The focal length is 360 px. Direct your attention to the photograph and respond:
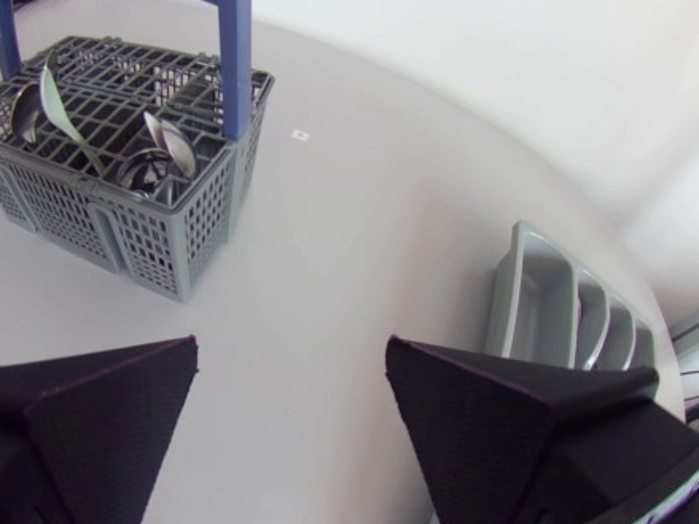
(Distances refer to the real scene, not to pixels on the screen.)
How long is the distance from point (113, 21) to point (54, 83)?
0.514m

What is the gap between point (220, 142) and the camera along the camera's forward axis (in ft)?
0.628

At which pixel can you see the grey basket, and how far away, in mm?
(89, 215), 178 mm

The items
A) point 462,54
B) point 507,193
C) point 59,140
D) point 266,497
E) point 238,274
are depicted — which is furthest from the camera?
point 462,54

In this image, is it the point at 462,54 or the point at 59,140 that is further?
the point at 462,54

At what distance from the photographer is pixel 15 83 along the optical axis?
162 mm

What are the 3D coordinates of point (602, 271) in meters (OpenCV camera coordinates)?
(0.404, 0.018, 0.471)

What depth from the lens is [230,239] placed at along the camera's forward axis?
0.291 m

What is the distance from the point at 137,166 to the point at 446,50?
53.2 centimetres

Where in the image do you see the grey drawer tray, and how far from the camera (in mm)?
(551, 303), 347 mm

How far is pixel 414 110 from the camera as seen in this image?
503mm

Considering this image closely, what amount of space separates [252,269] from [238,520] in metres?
0.195

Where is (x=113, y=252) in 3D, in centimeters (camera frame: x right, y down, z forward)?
(-16.5, -0.6, 21.6)

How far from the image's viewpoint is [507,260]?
13.79 inches

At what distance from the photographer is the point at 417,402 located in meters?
0.090

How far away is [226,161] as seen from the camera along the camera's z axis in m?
0.190

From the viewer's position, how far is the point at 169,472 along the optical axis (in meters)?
0.190

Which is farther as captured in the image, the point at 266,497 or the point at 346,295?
the point at 346,295

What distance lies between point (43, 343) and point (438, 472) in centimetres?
27.5
